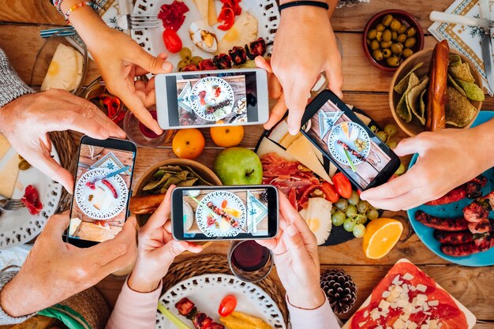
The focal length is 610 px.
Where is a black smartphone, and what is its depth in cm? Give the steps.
Position in the image: (101, 190)
Endpoints: (87, 246), (113, 138)
Size in the image = sqrt((113 - 87)**2 + (246 - 138)**2) = 111 px
Actual size ~ 14.7 cm
Depth = focal length * actual size / size in the image = 610 * 14.7 / 111 = 80.8 cm
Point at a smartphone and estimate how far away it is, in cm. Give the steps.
Position in the image: (211, 98)
Endpoints: (156, 101), (267, 95)
Size in the image = sqrt((267 - 156)**2 + (101 - 95)**2) = 111 px
Actual size ~ 14.8 cm
Depth = focal length * actual size / size in the image = 610 * 14.8 / 111 = 81.3 cm
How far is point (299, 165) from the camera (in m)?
0.895
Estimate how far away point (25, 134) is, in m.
0.760
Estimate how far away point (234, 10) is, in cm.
86.4
